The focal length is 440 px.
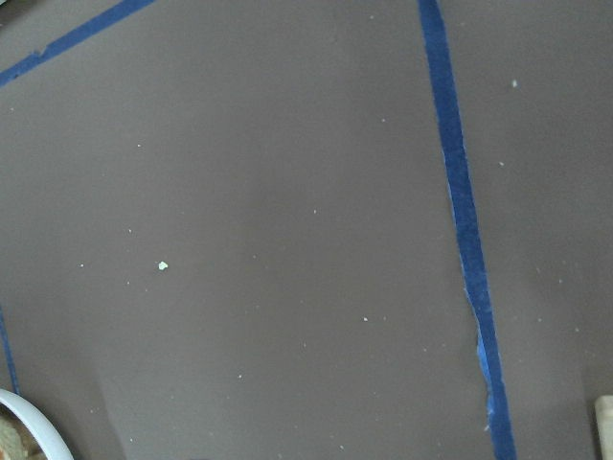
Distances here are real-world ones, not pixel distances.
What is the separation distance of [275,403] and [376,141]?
0.16 m

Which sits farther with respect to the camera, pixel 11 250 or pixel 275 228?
pixel 11 250

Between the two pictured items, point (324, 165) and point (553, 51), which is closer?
point (553, 51)

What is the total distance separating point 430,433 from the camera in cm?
21.9

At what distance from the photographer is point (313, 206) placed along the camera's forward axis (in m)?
0.23

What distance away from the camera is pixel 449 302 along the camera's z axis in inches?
8.12

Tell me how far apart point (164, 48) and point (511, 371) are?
0.25m

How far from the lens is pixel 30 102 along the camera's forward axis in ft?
1.07

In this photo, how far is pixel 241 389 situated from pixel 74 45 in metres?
0.25

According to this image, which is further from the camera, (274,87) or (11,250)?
(11,250)

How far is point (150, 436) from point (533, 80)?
32.1 centimetres

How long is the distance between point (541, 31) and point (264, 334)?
0.20m

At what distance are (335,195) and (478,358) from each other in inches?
4.04

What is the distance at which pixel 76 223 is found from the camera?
1.055 ft

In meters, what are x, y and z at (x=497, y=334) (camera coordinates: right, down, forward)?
(0.085, 0.048, 0.198)

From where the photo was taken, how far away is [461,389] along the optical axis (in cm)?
20.9

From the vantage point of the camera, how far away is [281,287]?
248mm

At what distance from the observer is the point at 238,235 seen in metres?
0.26

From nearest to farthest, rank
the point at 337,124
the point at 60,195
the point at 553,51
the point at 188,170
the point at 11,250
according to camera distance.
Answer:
the point at 553,51, the point at 337,124, the point at 188,170, the point at 60,195, the point at 11,250

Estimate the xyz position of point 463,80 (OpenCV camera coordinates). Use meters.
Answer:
(0.067, -0.064, 0.191)

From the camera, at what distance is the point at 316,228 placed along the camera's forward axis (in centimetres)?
23.3

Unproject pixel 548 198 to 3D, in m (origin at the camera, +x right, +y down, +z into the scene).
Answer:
(0.099, -0.012, 0.182)

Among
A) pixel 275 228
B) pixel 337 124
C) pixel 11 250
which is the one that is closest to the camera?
pixel 337 124
